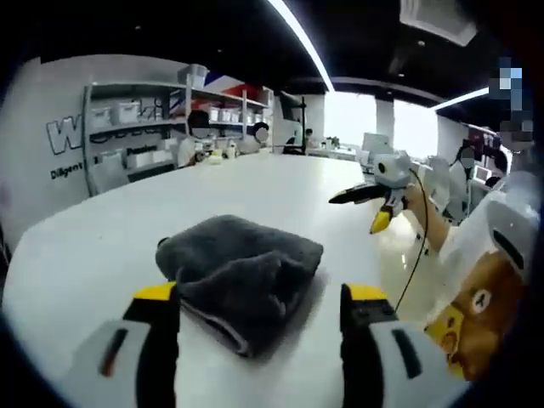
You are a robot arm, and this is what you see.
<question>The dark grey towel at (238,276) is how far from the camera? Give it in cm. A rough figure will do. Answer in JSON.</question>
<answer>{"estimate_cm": 15}</answer>
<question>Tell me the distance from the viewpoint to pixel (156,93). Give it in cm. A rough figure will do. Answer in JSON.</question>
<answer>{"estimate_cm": 202}</answer>
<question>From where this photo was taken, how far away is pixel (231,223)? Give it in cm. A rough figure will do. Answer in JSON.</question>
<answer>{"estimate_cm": 26}</answer>
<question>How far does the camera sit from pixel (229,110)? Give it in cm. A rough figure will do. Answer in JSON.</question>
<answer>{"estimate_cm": 310}</answer>
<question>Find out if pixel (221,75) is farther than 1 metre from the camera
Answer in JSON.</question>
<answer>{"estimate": true}</answer>
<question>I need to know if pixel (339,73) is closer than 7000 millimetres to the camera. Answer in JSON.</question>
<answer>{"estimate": true}</answer>
